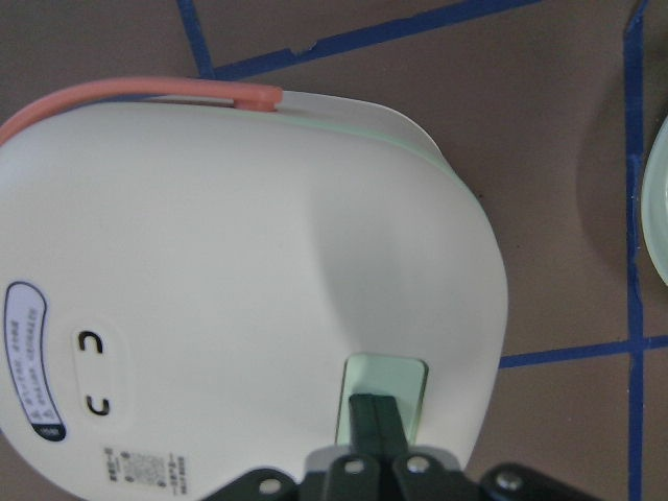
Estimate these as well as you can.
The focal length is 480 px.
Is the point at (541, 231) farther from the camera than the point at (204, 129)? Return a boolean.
True
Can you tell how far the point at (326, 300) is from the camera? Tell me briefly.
Around 5.5 inches.
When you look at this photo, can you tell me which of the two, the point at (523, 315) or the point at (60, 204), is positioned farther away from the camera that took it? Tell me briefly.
The point at (523, 315) is the more distant one.
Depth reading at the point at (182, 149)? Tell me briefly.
5.4 inches from the camera.
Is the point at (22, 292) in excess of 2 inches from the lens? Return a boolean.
True
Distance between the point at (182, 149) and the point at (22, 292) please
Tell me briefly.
Straight line: 2.7 inches.
